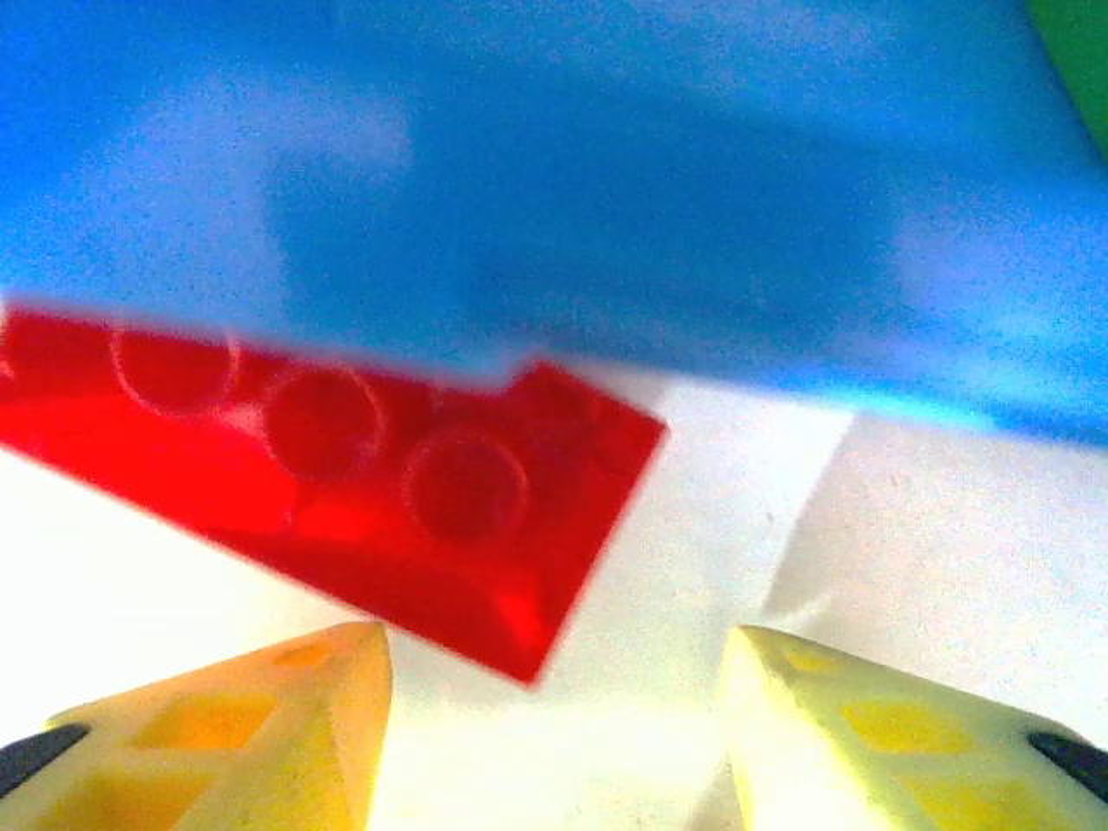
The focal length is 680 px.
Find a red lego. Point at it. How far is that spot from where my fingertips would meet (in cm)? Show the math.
Where the fingertips would meet: at (560, 658), depth ≈ 9.4 cm
Red lego: at (456, 511), depth ≈ 7.3 cm
Forward = object depth - fingertip depth = 7.3 - 9.4 = -2.1 cm
Right of the fingertips ≈ -1.1 cm
Down from the fingertips ≈ -2.3 cm
Straight-line distance = √(forward² + right² + down²) = √((-2.1)² + (-1.1)² + (-2.3)²) = 3.3 cm
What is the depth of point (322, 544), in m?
0.073
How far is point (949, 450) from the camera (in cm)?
9.2
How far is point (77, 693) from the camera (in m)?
0.097
